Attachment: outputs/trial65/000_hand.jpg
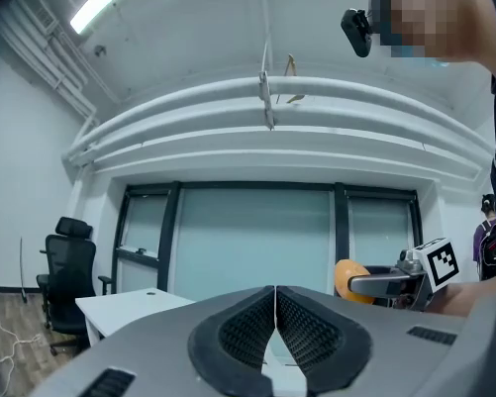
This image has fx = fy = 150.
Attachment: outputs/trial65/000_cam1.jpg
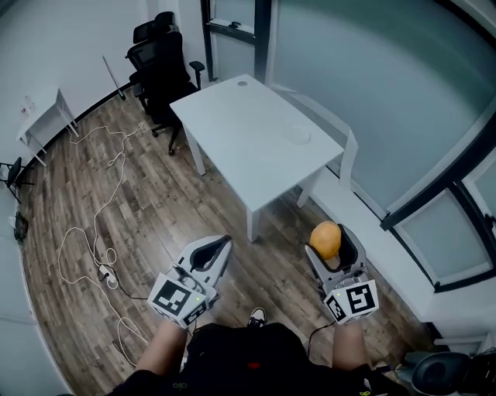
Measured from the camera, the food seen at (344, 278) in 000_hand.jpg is 18.0 cm away.
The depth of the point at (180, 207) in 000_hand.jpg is 166.3 cm.
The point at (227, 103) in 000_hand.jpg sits 102.6 cm from the camera.
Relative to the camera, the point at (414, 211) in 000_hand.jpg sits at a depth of 97.4 cm.
